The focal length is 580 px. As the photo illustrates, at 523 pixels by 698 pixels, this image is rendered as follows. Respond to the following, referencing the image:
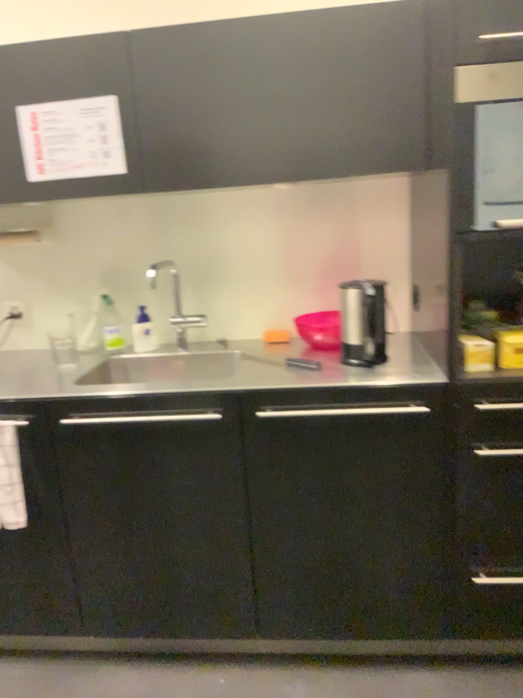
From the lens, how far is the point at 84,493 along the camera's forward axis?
1716mm

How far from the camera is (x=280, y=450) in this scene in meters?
1.61

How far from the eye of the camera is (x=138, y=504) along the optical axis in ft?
5.59

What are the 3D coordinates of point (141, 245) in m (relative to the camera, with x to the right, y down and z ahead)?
(-0.44, -0.35, 2.14)

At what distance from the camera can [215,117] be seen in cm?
167

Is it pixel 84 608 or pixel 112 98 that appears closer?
pixel 112 98

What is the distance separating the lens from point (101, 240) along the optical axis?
84.7 inches

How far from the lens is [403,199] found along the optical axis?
6.61 feet

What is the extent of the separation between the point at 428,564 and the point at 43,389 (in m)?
1.21

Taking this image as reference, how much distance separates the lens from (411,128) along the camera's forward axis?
63.2 inches

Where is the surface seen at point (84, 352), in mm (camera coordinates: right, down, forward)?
(-667, 39, 2217)

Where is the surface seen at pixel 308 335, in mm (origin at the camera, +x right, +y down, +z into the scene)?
(164, -21, 2014)

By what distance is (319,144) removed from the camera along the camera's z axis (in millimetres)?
1654

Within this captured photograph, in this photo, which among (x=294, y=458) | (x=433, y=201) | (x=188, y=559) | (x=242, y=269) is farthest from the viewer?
(x=242, y=269)

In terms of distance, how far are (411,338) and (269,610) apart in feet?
3.06

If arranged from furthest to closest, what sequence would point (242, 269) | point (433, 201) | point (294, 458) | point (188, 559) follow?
point (242, 269)
point (433, 201)
point (188, 559)
point (294, 458)

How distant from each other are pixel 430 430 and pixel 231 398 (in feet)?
1.77

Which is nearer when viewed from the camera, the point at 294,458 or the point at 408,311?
the point at 294,458

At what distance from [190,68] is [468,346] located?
1.12 meters

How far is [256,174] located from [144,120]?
0.36 metres

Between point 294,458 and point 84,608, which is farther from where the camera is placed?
point 84,608

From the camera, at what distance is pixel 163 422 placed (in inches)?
64.3

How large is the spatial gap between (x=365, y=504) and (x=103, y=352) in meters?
1.11
